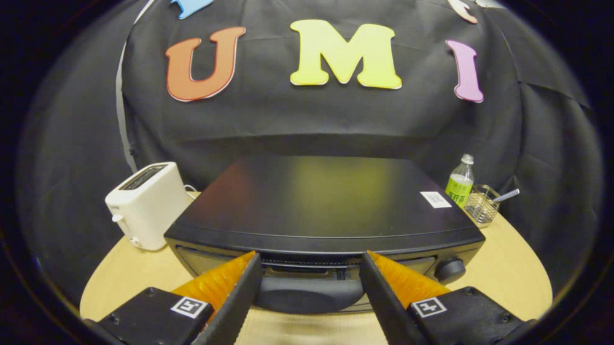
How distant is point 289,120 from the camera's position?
571 millimetres

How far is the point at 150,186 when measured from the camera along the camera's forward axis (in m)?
0.320

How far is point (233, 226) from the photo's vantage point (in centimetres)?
16.9

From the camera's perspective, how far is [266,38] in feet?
1.575

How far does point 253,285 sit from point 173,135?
2.273ft

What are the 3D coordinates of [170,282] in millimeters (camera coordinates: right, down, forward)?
(-265, 234, 246)

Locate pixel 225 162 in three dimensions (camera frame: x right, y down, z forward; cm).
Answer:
(-27.2, -4.1, 61.8)

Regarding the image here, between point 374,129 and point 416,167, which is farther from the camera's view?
point 374,129

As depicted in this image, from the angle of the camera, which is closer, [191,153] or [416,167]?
[416,167]

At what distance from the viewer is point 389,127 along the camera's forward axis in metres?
0.562

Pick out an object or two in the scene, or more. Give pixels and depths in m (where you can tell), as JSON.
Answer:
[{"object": "round knob", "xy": [450, 270], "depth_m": 0.131}, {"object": "small wire basket", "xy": [482, 205]}, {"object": "toaster oven", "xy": [320, 204], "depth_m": 0.203}, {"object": "wooden table", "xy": [117, 277]}, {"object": "bottle", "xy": [460, 182], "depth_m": 0.326}, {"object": "white toaster", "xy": [147, 204], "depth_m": 0.302}]

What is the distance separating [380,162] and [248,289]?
0.925 ft

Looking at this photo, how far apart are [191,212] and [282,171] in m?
0.144

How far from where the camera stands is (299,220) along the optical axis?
0.580ft

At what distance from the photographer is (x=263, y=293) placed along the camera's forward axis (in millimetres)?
113

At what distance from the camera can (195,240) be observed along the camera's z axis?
0.480 ft

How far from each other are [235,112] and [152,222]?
0.432 meters

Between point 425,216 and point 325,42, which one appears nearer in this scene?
point 425,216
